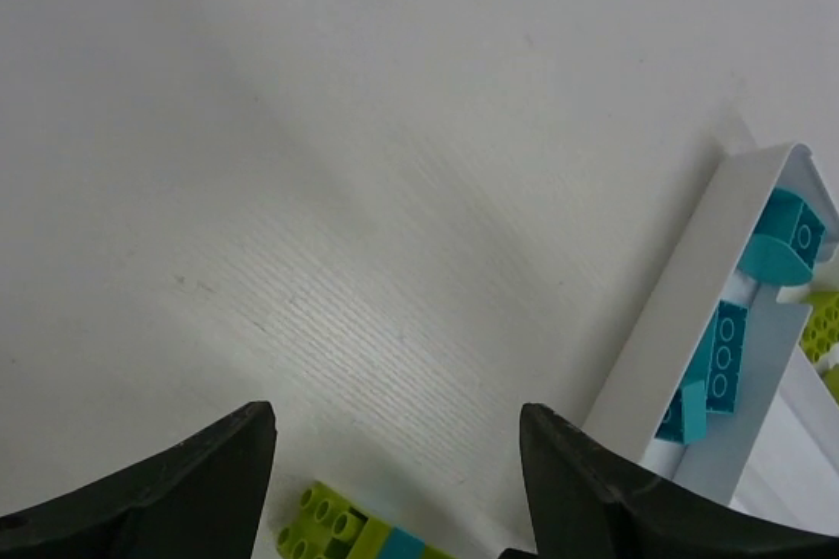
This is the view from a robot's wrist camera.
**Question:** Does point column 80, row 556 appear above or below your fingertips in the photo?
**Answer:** below

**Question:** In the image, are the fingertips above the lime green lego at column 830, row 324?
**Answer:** no

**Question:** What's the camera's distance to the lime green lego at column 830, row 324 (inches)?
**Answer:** 15.7

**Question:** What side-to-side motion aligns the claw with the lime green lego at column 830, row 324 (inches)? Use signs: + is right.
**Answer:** +10.9

